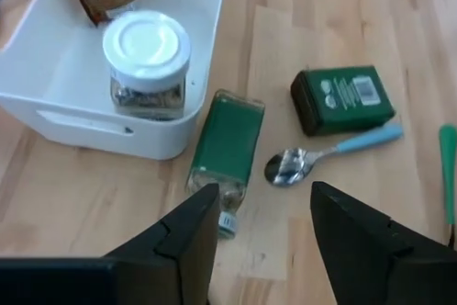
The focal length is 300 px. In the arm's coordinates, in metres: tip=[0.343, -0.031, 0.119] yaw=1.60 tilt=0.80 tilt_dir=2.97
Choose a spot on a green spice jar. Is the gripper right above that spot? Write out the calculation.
Green spice jar: pixel (222, 149)
Where the gripper would land: (226, 231)
Offset right in the image ≈ -0.004 m
Offset up in the image ≈ 0.055 m
Image right, in the arm's axes = (cos(yaw), sin(yaw)) = (cos(1.60), sin(1.60)) = (-0.029, 1.000)
Image up, in the arm's axes = (-sin(yaw), cos(yaw)) = (-1.000, -0.029)
Move = offset right × image right + offset up × image up = -0.004 × (-0.029, 1.000) + 0.055 × (-1.000, -0.029) = (-0.055, -0.006) m
Target = tip + move = (0.343, -0.031) + (-0.055, -0.006) = (0.288, -0.037) m
Length of the move = √((-0.055)² + (-0.006)²) = 0.055 m
Lined up (within 0.02 m)? 0.055 ≥ 0.02, so no
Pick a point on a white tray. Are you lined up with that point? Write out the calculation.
White tray: pixel (52, 112)
Where the gripper would land: (226, 231)
Offset right in the image ≈ -0.106 m
Offset up in the image ≈ 0.057 m
Image right, in the arm's axes = (cos(yaw), sin(yaw)) = (cos(1.60), sin(1.60)) = (-0.029, 1.000)
Image up, in the arm's axes = (-sin(yaw), cos(yaw)) = (-1.000, -0.029)
Move = offset right × image right + offset up × image up = -0.106 × (-0.029, 1.000) + 0.057 × (-1.000, -0.029) = (-0.054, -0.108) m
Target = tip + move = (0.343, -0.031) + (-0.054, -0.108) = (0.289, -0.139) m
Length of the move = √((-0.054)² + (-0.108)²) = 0.121 m
Lined up (within 0.02 m)? 0.121 ≥ 0.02, so no
